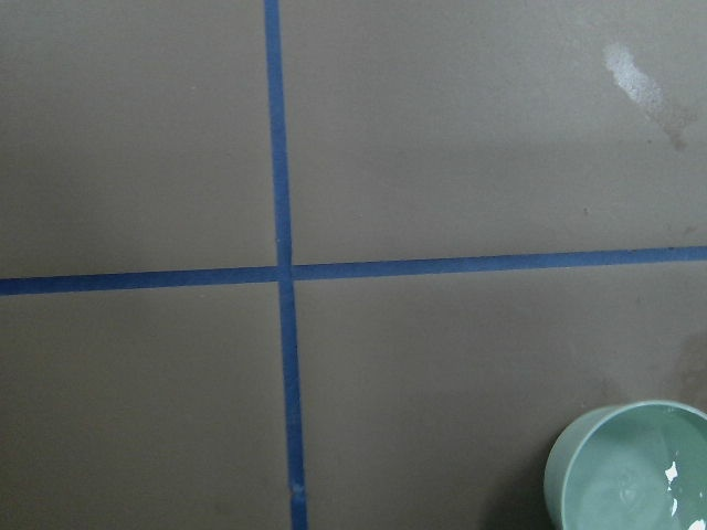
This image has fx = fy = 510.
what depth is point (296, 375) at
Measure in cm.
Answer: Around 31.3 cm.
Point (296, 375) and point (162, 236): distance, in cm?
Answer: Around 11.7 cm.
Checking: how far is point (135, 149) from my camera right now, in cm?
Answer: Around 31.5 cm.
